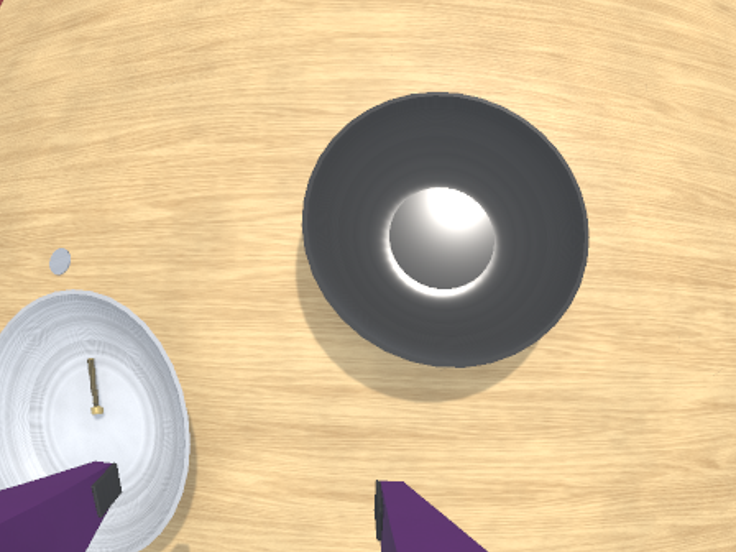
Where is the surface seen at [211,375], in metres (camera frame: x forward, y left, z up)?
(0.295, 0.103, -0.064)

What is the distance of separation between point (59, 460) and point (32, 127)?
0.964 feet

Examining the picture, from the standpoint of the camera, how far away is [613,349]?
0.291m

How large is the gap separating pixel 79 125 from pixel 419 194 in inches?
11.40

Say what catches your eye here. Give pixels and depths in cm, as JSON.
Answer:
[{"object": "bowl", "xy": [446, 229], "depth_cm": 30.7}, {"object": "bolt", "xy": [94, 388], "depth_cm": 28.4}, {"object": "coin", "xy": [59, 262], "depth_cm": 31.3}]

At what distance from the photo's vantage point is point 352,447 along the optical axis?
0.283m

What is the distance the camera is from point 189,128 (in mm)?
333

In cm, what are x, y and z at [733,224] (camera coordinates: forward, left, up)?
(30.8, -29.9, 5.2)

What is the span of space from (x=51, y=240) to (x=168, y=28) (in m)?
0.208

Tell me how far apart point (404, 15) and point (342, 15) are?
50mm

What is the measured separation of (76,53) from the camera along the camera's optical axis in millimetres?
359

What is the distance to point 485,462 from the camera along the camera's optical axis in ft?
0.915

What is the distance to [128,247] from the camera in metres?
0.315

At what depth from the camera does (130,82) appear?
346 millimetres

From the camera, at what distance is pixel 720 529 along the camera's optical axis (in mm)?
259
